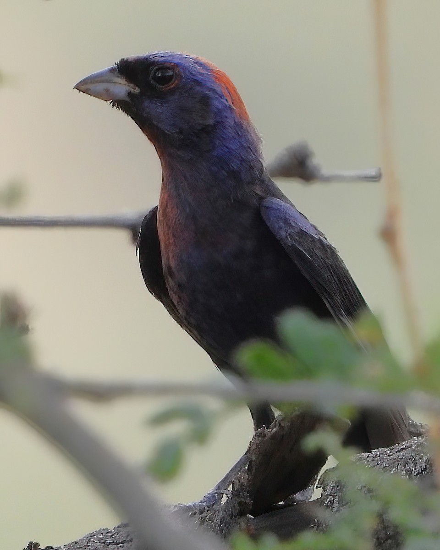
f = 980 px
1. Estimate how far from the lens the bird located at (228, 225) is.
approximately 249 mm
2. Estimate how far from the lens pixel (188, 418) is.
approximately 135 mm
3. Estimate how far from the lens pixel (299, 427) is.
approximately 223 mm
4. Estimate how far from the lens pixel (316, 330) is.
approximately 133 mm
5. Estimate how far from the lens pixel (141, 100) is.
approximately 258 mm
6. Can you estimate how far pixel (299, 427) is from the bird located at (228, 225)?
approximately 56 mm
